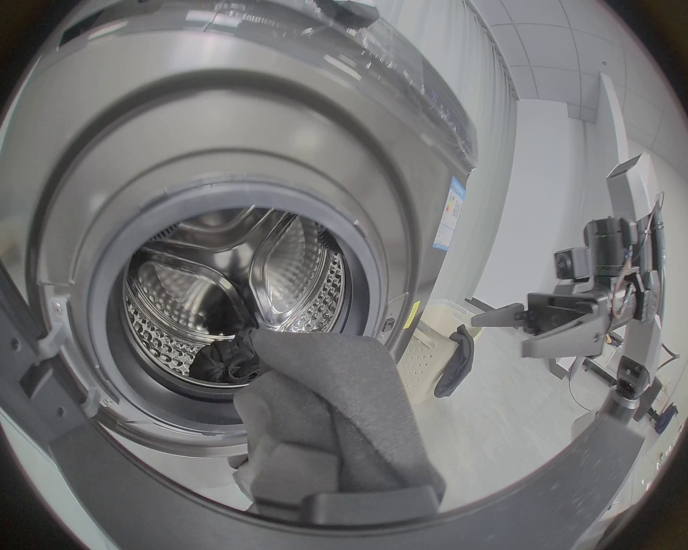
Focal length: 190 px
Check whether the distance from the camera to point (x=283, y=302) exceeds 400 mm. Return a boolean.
True

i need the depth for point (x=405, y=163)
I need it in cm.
Roughly 16.7 cm

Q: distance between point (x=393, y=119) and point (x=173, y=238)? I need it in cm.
Roughly 43.0 cm

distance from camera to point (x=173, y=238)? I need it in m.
Roughly 0.294 m

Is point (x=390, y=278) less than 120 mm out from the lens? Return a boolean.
False

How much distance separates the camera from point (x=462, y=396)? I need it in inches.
Roughly 26.8 in

